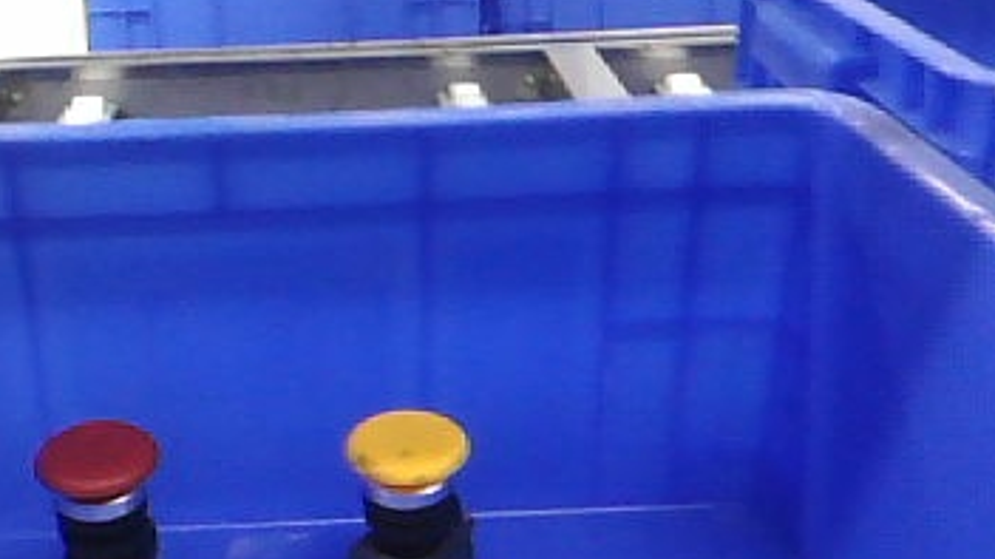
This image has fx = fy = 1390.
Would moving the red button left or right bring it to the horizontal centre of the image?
Right
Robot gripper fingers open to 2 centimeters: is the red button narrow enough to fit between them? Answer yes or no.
No
